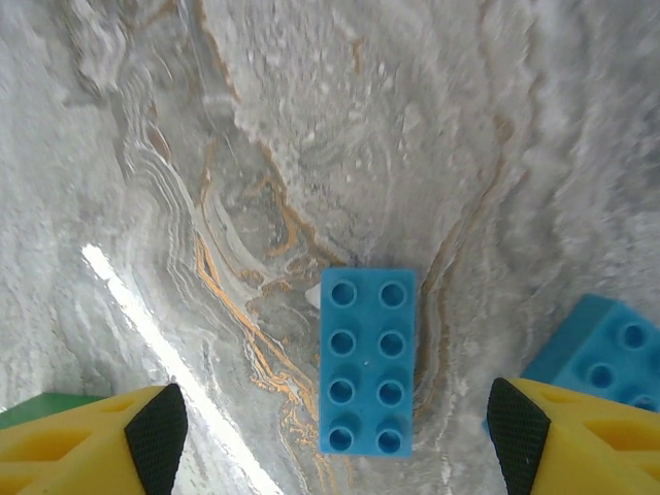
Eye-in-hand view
Please say if the light blue two-by-four brick is on the left or right of the tool. Reply in plain English.
Answer:
The side of the gripper that the light blue two-by-four brick is on is the right.
Question for the scene: gripper goes 2.2 inches ahead in its facing direction — is the light blue two-by-four brick still beyond it?
Answer:
no
